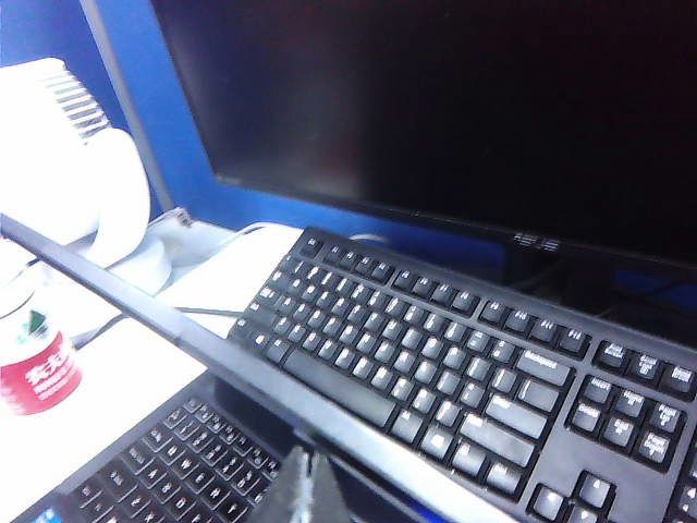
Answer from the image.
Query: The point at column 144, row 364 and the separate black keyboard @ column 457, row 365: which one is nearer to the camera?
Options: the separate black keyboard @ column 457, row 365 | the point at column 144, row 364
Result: the separate black keyboard @ column 457, row 365
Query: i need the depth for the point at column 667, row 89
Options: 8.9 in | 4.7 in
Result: 8.9 in
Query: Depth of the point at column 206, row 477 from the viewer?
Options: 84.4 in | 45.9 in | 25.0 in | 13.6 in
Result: 13.6 in
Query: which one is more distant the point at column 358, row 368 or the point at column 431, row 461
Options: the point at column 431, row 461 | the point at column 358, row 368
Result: the point at column 358, row 368
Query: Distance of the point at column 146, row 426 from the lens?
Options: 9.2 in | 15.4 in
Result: 15.4 in
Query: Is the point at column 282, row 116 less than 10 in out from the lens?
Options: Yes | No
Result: No
